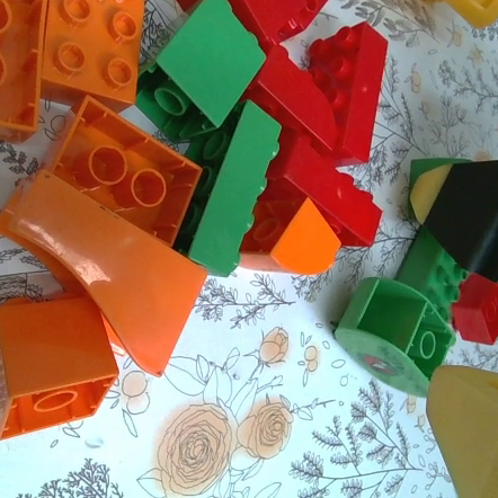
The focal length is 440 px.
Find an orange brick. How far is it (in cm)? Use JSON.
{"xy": [52, 363], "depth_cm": 12.5}
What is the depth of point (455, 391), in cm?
8.5
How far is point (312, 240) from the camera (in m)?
0.18
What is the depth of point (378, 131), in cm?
25.7
